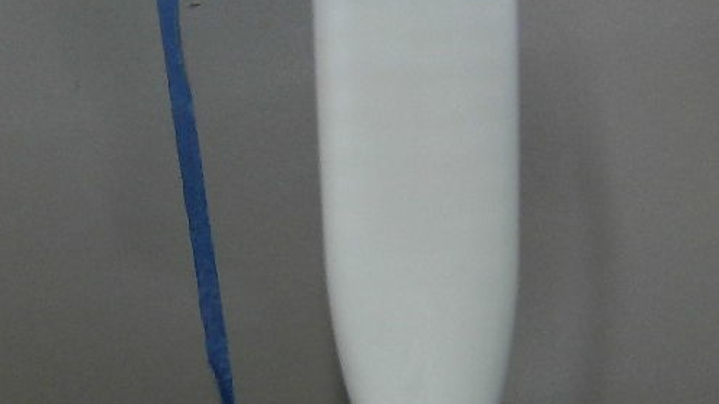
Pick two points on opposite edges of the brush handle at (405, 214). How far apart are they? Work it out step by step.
Actual span ≈ 3.5 cm
Edges: (323, 216), (517, 212)
Apparent span = √((517 - 323)² + (216 - 212)²) = 194 px
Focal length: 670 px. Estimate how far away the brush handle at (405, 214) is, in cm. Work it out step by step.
Distance = focal length × actual span / apparent span = 670 × 3.5 / 194 = 12.1 cm
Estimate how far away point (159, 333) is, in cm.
30.2
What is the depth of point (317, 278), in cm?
29.9
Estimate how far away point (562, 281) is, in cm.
29.6
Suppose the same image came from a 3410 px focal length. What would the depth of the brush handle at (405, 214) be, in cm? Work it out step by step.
Distance = focal length × actual span / apparent span = 3410 × 3.5 / 194 = 61.5 cm
